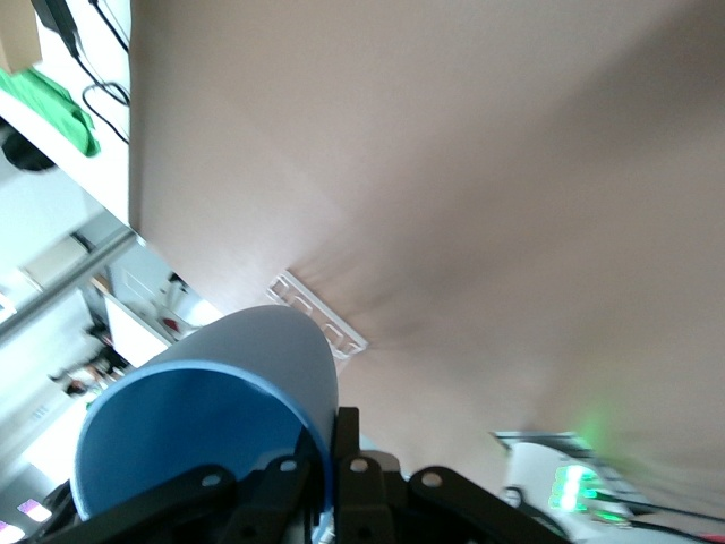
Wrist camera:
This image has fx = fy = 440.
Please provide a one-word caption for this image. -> Grasping
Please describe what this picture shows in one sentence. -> A black gripper holds a blue cup above a plain light-brown surface, with a white slotted object, a device with glowing green lights, and a cluttered room visible around it.
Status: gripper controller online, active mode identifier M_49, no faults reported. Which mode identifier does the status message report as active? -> M_49
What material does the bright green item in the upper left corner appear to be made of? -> Soft fabric
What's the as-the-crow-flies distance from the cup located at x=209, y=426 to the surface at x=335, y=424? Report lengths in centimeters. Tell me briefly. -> ~7.5 centimeters
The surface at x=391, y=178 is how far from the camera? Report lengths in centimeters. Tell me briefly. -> The camera is 54.9 centimeters from the surface at x=391, y=178.
